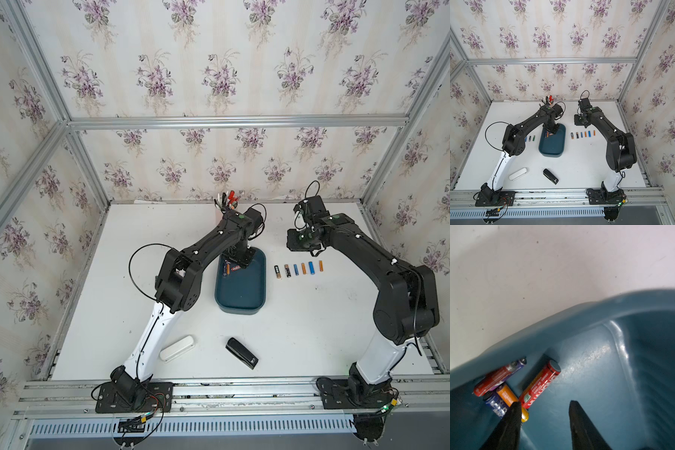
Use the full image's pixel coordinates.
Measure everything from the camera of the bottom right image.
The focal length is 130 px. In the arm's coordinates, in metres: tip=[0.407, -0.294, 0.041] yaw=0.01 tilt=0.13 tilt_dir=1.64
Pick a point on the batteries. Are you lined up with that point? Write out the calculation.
Batteries: at (539, 384)
Where the gripper would land: (547, 389)
Gap right in the image ≈ -0.007 m
Gap up in the image ≈ 0.004 m
Image right, in the arm's axes = (cos(yaw), sin(yaw)) = (cos(0.01), sin(0.01)) = (1.000, 0.010)
Image up, in the arm's axes = (-sin(yaw), cos(yaw)) = (-0.010, 1.000)
Move = gap right × image right + gap up × image up = -0.007 × (1.000, 0.010) + 0.004 × (-0.010, 1.000) = (-0.007, 0.004) m
New position = tip + move = (0.407, -0.294) + (-0.007, 0.004) = (0.400, -0.290) m
Distance to move = √((-0.007)² + 0.004²) = 0.008 m
Lined up (within 0.02 m)? 0.008 < 0.02, so yes
